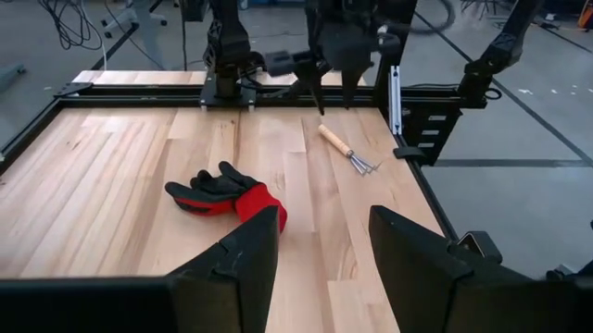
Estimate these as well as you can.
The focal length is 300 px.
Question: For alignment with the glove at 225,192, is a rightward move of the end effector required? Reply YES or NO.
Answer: NO

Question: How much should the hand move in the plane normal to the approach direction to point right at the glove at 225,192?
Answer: 12.0 cm to the left, 12.9 cm down

